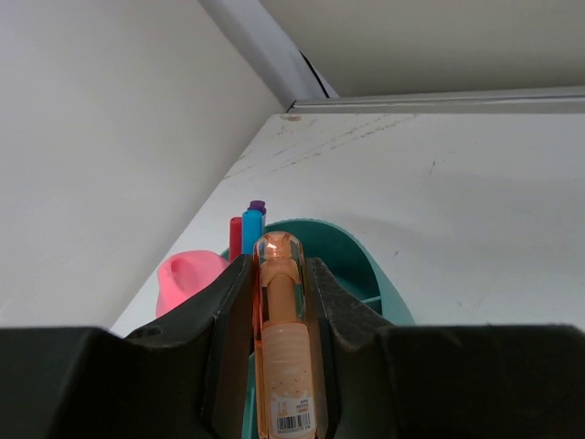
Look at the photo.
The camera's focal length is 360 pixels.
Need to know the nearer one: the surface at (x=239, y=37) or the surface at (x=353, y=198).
surface at (x=353, y=198)

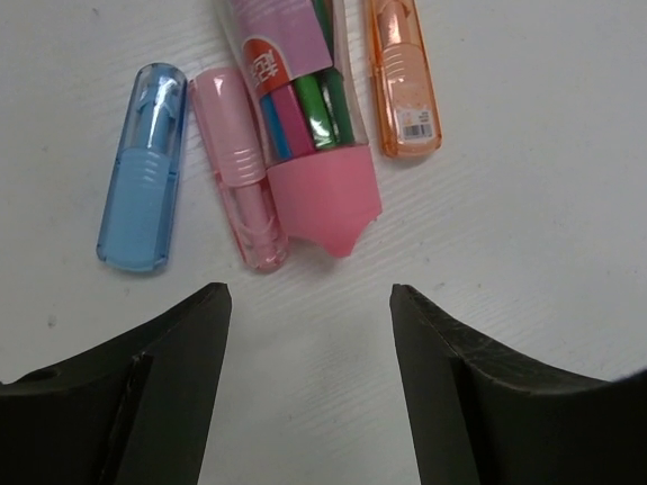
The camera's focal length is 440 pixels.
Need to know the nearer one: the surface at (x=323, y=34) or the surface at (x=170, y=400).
surface at (x=170, y=400)

